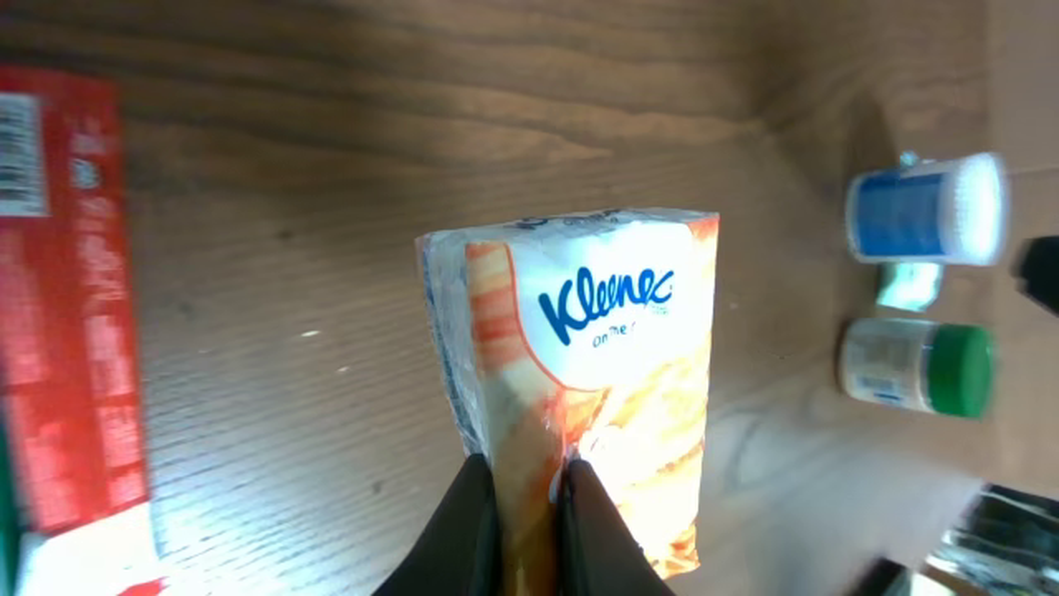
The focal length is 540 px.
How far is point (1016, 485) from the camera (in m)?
0.709
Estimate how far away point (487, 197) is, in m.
0.229
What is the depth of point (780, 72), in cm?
36.1
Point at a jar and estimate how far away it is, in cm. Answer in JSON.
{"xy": [914, 363], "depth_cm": 37.6}
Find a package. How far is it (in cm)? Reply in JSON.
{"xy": [571, 295], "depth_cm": 7.9}
